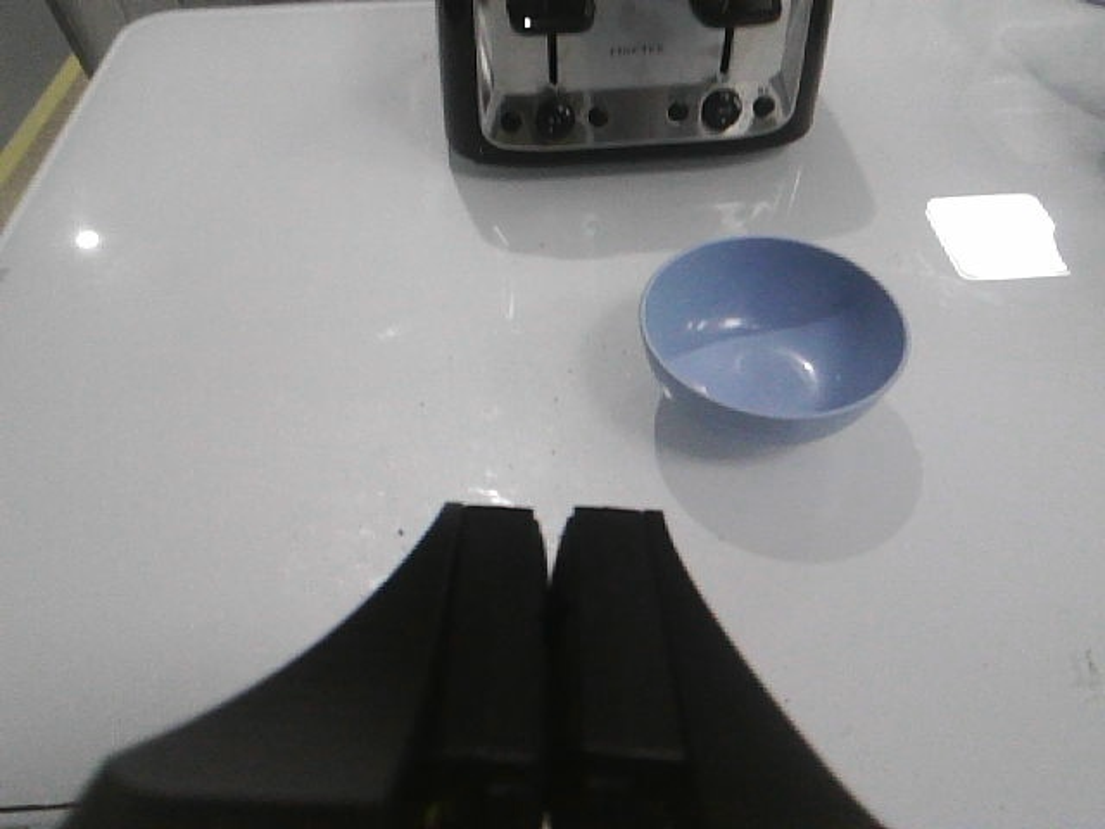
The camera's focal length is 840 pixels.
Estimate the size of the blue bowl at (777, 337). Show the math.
Actual size ~ 13.1 cm
Opposite edges: (647, 291), (893, 381)
Apparent size = sqrt((893 - 647)**2 + (381 - 291)**2) = 262 px
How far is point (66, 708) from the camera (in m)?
0.363
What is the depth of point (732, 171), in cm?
61.6
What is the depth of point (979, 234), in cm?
55.7
